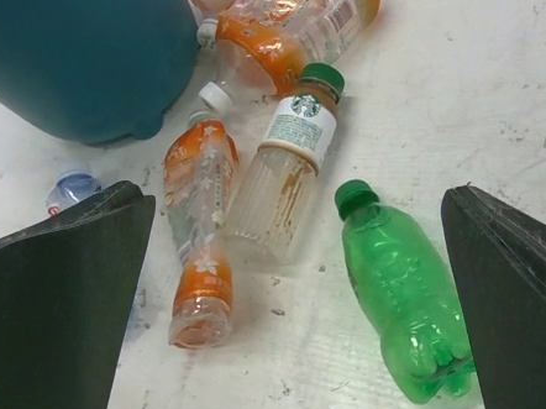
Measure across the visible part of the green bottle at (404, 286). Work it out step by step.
Real size ≈ 15.3 cm
Edge pixels: (358, 181), (450, 392)
Size in the image = √((450 − 358)² + (392 − 181)²) = 230 px
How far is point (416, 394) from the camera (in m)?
0.293
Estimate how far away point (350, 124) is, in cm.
47.0
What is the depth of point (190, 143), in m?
0.450
